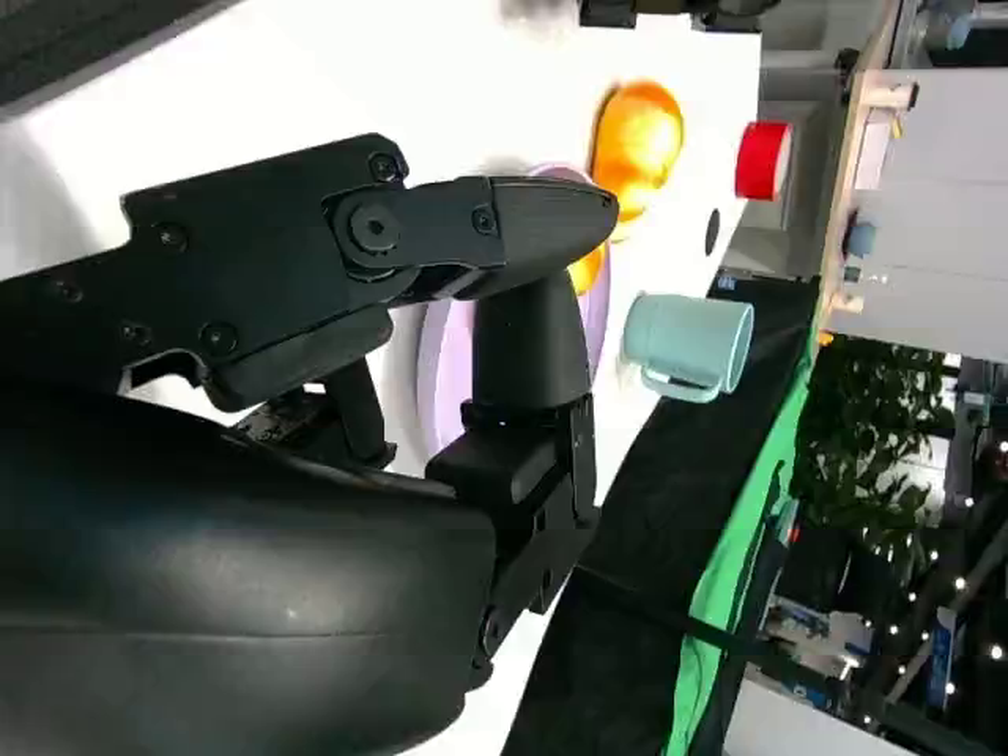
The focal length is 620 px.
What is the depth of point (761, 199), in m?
0.77
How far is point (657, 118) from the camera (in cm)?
39.3
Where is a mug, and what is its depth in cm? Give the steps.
Position in the image: (687, 345)
Opposite edges: (622, 341), (747, 356)
Span in the image = sqrt((747 - 622)**2 + (356 - 341)**2) = 126 px
Actual span ~ 11.5 cm
Distance from the camera = focal length * actual span / span in the image = 620 * 11.5 / 126 = 56.6 cm
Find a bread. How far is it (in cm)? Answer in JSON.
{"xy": [637, 144], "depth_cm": 39.5}
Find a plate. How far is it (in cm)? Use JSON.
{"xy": [444, 339], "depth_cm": 27.3}
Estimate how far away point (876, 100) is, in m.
1.68
